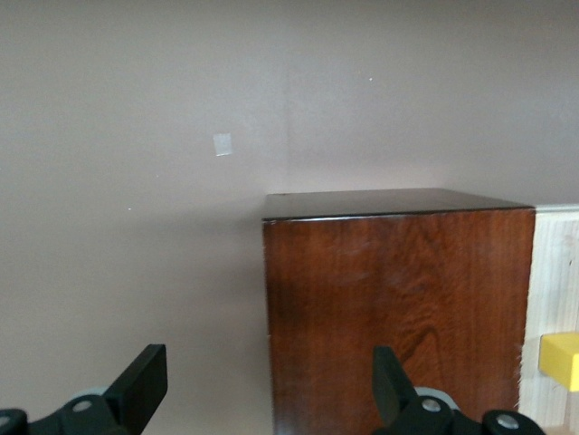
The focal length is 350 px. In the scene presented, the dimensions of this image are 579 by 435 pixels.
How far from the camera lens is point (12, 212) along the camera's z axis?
19.75 inches

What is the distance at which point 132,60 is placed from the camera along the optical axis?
47.5 centimetres

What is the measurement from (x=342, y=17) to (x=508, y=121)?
0.945 ft

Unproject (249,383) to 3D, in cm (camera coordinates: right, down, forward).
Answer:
(-7.0, 26.3, 56.7)

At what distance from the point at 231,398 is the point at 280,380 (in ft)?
0.92

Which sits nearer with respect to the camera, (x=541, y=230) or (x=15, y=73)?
(x=541, y=230)

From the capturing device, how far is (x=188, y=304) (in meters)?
0.54

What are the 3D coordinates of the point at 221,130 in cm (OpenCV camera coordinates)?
(-10.1, -12.8, 49.7)

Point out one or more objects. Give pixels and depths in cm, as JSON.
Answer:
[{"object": "block", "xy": [561, 359], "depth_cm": 43.2}]

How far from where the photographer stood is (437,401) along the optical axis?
114mm

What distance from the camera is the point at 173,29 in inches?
18.55

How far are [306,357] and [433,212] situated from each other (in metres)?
0.18

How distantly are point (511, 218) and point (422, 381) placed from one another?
18.0 centimetres

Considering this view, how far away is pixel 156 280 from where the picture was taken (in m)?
0.53

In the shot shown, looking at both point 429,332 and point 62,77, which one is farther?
point 62,77

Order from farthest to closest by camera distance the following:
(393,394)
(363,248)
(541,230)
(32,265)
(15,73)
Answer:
(32,265)
(15,73)
(541,230)
(363,248)
(393,394)

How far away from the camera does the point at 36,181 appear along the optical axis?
0.50m

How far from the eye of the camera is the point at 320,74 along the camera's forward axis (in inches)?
19.35
